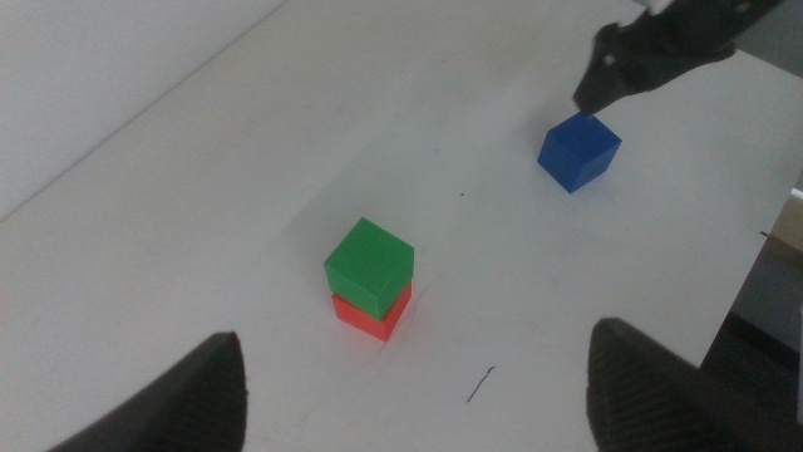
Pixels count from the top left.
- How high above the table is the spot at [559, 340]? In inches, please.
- around 0.0 inches
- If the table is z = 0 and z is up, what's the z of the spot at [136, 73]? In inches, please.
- around 2.3 inches
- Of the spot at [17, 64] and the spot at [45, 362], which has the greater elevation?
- the spot at [17, 64]
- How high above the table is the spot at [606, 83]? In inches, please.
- around 6.5 inches
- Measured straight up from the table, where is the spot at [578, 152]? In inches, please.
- around 1.8 inches
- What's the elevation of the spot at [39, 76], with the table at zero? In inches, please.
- around 4.9 inches
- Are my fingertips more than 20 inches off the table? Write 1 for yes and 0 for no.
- 0
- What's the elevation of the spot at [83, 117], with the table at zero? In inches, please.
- around 2.2 inches
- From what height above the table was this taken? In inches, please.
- around 19.1 inches
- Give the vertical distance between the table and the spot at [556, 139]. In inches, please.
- around 1.8 inches
